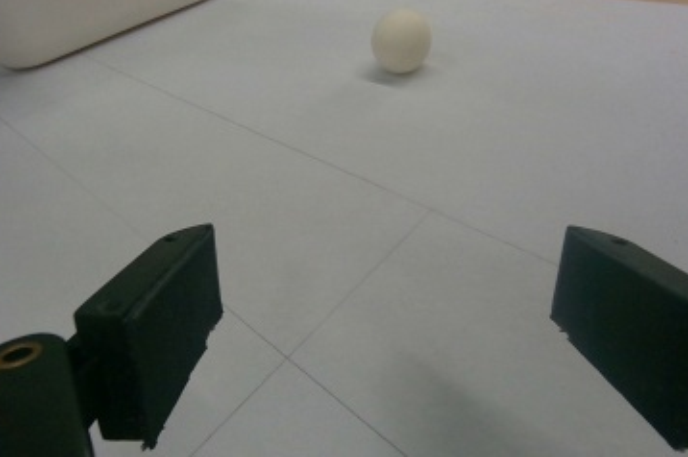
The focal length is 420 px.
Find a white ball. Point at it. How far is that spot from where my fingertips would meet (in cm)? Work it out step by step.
Where the fingertips would meet: pixel (380, 250), depth ≈ 11.2 cm
White ball: pixel (402, 35), depth ≈ 26.4 cm
Ahead = object depth - fingertip depth = 26.4 - 11.2 = 15.2 cm
Right of the fingertips ≈ 2.6 cm
Down from the fingertips ≈ -12.7 cm
Distance = √(ahead² + right² + down²) = √(15.2² + 2.6² + (-12.7)²) = 20.0 cm
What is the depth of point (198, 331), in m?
0.088
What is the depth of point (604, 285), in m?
0.079
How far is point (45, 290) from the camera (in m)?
0.184
